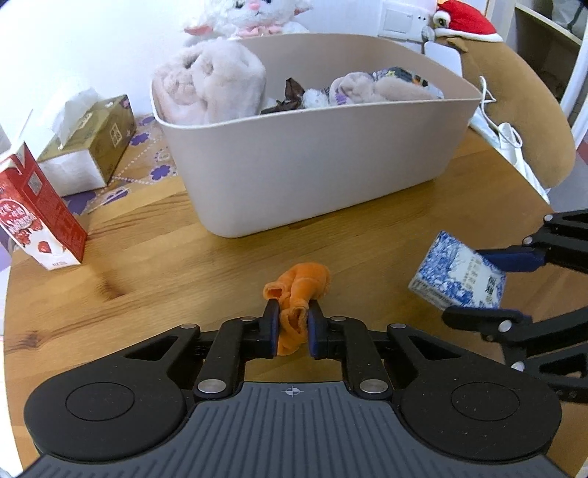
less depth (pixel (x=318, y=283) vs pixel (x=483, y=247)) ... pixel (x=318, y=283)
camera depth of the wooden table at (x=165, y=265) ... 0.22 m
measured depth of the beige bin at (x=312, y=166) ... 0.18 m
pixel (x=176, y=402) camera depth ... 0.05 m
